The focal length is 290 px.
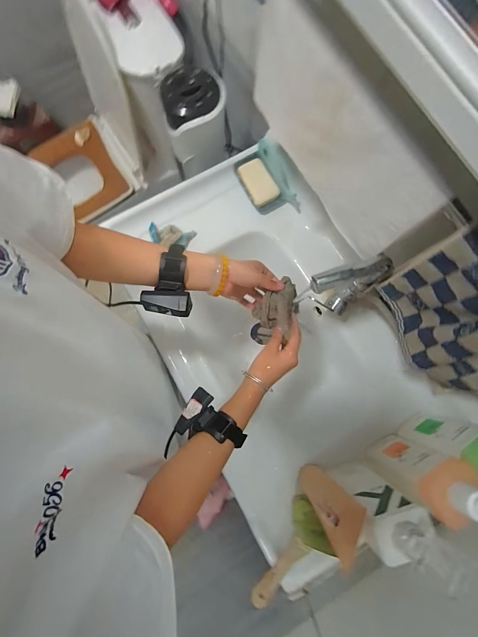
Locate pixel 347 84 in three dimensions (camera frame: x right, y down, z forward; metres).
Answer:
(0.128, -0.275, 0.342)

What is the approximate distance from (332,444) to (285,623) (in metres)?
0.314

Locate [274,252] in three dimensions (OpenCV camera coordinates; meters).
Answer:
(0.082, -0.152, 0.672)

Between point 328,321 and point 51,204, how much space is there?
54.4 centimetres

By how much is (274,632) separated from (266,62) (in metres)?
0.920

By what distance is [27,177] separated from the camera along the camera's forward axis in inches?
11.91

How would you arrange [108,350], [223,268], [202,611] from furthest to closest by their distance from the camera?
[202,611], [223,268], [108,350]

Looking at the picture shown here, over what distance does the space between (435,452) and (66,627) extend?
0.482 meters

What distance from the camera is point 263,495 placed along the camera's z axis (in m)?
0.544

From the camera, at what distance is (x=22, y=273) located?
0.256 metres

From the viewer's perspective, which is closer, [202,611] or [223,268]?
[223,268]

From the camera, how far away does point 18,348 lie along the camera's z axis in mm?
224

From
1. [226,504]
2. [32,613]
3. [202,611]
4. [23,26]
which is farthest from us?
[23,26]

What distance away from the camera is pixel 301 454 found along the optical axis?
0.599m

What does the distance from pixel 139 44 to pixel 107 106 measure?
0.384m

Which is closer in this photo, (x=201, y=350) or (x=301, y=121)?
(x=301, y=121)

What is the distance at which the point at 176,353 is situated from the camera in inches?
23.51

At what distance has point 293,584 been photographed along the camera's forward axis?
508mm

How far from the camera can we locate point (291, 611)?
539 mm

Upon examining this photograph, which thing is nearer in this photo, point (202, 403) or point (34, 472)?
point (34, 472)

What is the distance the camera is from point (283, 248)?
669 mm

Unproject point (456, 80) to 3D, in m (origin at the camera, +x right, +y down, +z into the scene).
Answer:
(0.156, -0.171, 0.209)

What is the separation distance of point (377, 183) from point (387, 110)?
0.251 feet
